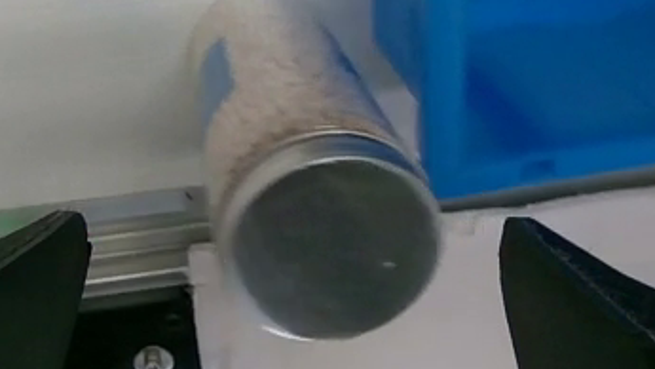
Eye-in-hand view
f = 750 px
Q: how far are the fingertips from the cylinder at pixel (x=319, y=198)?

Looks like 3 cm.

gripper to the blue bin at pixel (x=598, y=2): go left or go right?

Right, I think.

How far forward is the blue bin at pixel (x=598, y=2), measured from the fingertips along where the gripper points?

18 cm in the pointing direction.

